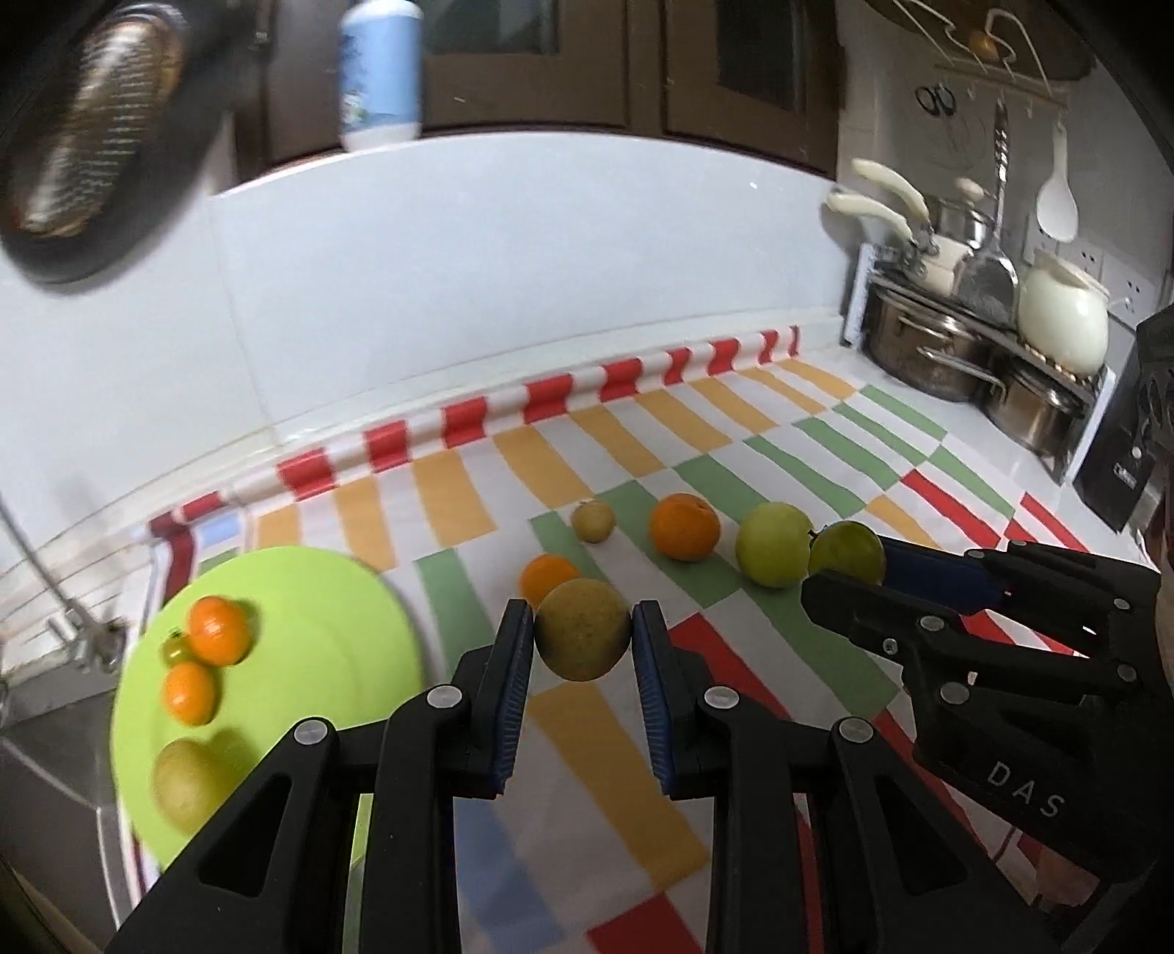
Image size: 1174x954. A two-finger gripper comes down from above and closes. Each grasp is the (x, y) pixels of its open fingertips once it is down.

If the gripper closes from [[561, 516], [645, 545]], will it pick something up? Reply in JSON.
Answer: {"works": false, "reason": "blocked"}

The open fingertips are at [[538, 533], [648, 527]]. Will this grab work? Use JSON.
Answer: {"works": false, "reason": "blocked"}

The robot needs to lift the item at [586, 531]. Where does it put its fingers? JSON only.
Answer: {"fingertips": [[558, 542], [630, 525]]}

